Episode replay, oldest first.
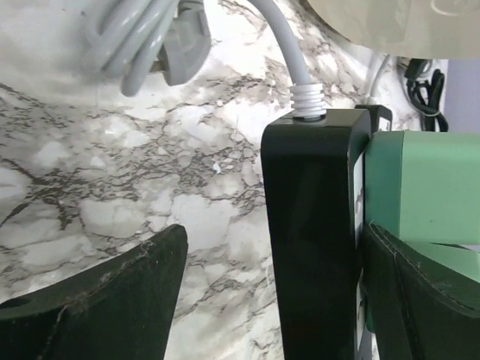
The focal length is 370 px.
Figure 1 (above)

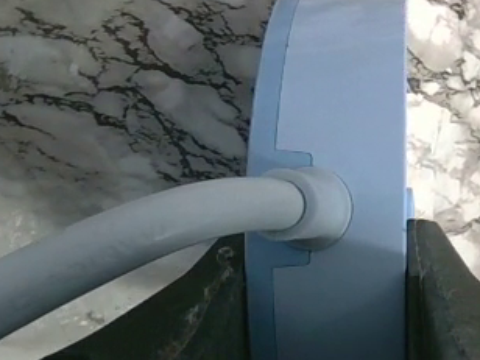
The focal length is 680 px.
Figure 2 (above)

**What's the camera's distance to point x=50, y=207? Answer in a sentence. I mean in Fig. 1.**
The estimated depth of point x=50, y=207 from the camera is 0.201 m.

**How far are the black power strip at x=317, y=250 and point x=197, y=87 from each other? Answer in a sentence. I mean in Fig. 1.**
The 3D distance between the black power strip at x=317, y=250 and point x=197, y=87 comes to 0.168 m.

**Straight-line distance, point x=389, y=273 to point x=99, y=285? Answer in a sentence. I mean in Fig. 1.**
Measured point to point, point x=389, y=273 and point x=99, y=285 are 0.078 m apart.

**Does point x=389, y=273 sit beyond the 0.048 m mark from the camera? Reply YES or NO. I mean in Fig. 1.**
YES

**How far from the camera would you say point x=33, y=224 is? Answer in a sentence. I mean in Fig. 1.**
The camera is separated from point x=33, y=224 by 0.196 m.

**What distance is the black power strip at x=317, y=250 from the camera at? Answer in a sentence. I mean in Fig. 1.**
The distance from the camera to the black power strip at x=317, y=250 is 0.130 m.

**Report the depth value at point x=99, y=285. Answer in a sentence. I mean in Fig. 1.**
Relative to the camera, point x=99, y=285 sits at a depth of 0.090 m.

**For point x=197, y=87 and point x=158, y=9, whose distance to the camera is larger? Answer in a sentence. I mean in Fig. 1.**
Of point x=197, y=87 and point x=158, y=9, the one farther from the camera is point x=197, y=87.

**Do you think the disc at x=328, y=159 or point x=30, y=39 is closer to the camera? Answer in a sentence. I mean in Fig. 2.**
Of the disc at x=328, y=159 and point x=30, y=39, the one in front from the camera's view is the disc at x=328, y=159.

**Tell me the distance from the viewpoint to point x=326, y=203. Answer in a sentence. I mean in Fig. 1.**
Point x=326, y=203 appears at a camera distance of 0.124 m.

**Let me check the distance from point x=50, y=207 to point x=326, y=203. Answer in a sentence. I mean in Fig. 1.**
The actual distance between point x=50, y=207 and point x=326, y=203 is close to 0.146 m.

